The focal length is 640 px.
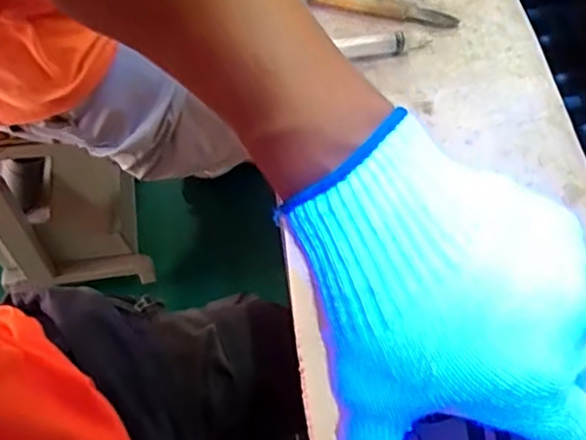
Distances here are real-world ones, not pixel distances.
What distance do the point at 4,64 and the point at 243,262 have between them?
2.277 feet

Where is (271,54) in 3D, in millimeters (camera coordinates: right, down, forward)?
(-9, -64, 250)

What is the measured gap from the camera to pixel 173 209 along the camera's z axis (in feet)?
4.712

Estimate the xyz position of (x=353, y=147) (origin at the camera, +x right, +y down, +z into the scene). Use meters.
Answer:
(0.022, -0.027, 0.234)

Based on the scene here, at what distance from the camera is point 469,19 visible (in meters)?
0.719

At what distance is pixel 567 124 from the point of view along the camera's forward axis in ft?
2.118

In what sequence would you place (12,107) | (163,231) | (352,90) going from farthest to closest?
1. (163,231)
2. (12,107)
3. (352,90)

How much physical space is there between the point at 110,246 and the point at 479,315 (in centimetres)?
112.3

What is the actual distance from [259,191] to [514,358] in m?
1.213

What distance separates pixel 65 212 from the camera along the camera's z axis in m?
1.230

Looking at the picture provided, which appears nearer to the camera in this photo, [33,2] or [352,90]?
[352,90]

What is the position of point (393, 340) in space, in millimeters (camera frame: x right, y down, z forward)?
(36, 43, 232)

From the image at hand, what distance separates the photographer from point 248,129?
0.823ft

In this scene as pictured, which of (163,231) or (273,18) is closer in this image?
(273,18)

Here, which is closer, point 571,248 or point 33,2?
point 571,248

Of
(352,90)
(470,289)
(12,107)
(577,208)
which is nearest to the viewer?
(470,289)

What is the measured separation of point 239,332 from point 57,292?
7.60 inches

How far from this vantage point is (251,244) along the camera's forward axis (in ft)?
4.547

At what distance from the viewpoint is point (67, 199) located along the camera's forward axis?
123.3cm

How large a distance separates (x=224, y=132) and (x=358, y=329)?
30.11 inches

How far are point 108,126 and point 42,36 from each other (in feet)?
0.468

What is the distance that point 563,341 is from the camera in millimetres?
218

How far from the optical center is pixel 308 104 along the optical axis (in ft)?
0.798
